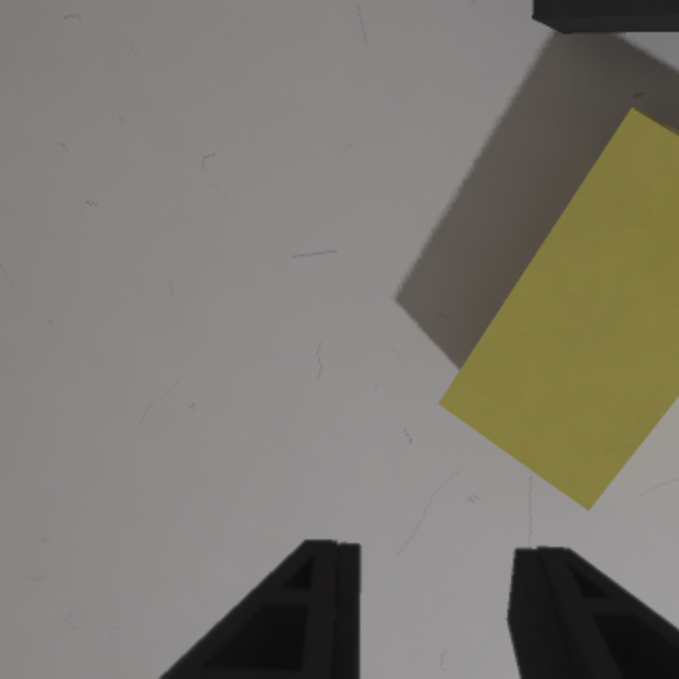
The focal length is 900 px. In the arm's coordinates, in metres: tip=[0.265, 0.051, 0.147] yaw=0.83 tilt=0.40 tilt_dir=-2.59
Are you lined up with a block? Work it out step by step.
Block: pixel (623, 304)
Spot straight below the gripper: (608, 317)
Offset right in the image: about 0.004 m
Offset up in the image: about 0.003 m
Image right, in the arm's axes = (cos(yaw), sin(yaw)) = (cos(0.83), sin(0.83)) = (0.675, 0.738)
Image up, in the arm's axes = (-sin(yaw), cos(yaw)) = (-0.738, 0.675)
Move = offset right * image right + offset up * image up = 0.004 * (0.675, 0.738) + 0.003 * (-0.738, 0.675) = (0.000, 0.005) m
Target = tip + move = (0.265, 0.051) + (0.000, 0.005) = (0.265, 0.056) m
Distance to move = sqrt(0.000^2 + 0.005^2) = 0.005 m
Lined up (within 0.02 m)? 0.005 < 0.02, so yes
